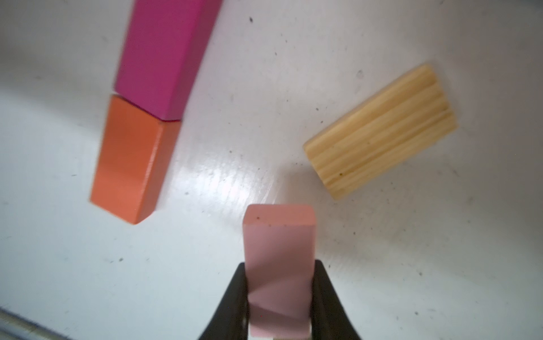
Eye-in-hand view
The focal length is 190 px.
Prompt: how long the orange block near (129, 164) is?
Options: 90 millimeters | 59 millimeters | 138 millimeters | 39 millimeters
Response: 59 millimeters

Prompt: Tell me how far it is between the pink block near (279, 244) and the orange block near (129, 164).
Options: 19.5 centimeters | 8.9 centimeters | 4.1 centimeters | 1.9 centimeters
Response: 8.9 centimeters

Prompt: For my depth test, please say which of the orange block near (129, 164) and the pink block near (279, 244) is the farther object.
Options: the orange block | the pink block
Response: the orange block

